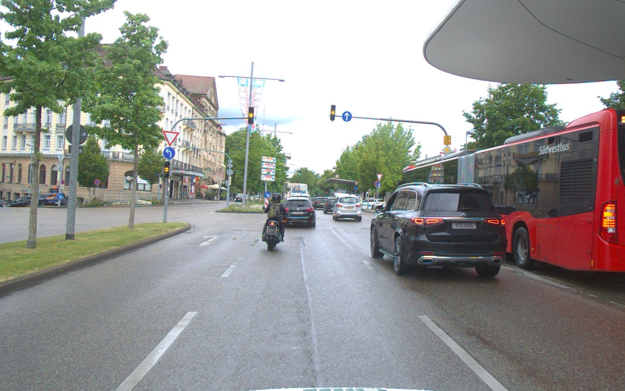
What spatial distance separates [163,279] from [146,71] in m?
13.9

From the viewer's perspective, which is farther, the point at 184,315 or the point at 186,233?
the point at 186,233

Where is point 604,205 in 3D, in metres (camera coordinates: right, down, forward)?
(4.94, 0.16, 8.89)

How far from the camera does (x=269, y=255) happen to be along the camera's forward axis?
45.0ft

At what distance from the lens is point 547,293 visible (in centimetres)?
863

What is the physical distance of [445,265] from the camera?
9.47m

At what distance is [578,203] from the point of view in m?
9.44

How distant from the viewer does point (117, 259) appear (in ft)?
39.8

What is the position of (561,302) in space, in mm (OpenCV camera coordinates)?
(3759, 1537, 7927)

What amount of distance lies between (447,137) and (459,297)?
2277cm

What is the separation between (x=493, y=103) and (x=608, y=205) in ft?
118

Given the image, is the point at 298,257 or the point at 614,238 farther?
the point at 298,257

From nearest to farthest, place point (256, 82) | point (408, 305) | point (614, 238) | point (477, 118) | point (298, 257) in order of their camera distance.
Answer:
point (408, 305)
point (614, 238)
point (298, 257)
point (477, 118)
point (256, 82)

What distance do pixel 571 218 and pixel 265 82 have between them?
1688 inches

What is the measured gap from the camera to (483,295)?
27.9 feet

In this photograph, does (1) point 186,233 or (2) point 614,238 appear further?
(1) point 186,233

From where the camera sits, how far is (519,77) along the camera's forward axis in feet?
82.8

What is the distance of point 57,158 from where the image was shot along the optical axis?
72.1m

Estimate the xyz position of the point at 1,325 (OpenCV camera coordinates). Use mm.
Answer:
(-3528, 1407, 6021)

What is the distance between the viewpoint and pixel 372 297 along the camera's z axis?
800cm

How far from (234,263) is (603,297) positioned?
732cm

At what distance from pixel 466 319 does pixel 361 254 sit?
7.16 metres

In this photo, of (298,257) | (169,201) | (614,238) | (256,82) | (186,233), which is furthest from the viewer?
(169,201)
